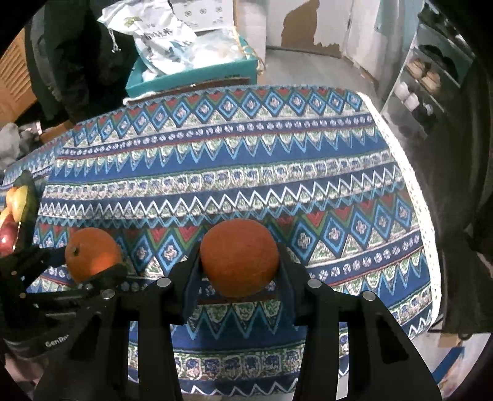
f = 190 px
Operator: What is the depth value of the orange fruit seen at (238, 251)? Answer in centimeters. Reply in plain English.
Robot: In this image, the depth of the orange fruit seen at (238, 251) is roughly 9.0 centimeters.
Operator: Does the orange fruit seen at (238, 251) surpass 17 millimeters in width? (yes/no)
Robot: yes
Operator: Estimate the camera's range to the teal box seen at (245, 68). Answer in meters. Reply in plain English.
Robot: From the viewpoint of this photo, the teal box seen at (245, 68) is 0.403 meters away.
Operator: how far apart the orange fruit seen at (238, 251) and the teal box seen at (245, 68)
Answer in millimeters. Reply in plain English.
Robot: From the orange fruit seen at (238, 251) to the teal box seen at (245, 68) it is 475 millimeters.
